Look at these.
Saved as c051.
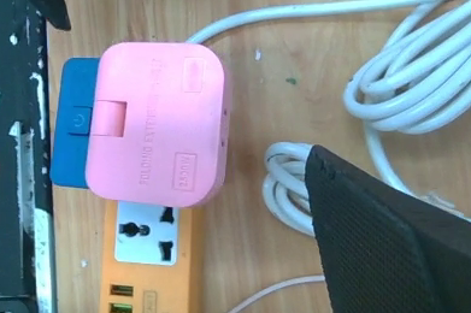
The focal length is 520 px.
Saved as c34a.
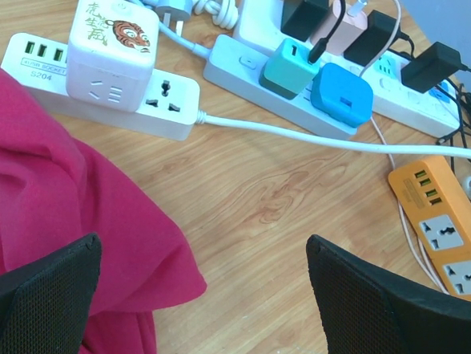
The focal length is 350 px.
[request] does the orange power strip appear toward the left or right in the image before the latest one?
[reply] Left
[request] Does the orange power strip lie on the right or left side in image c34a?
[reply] Right
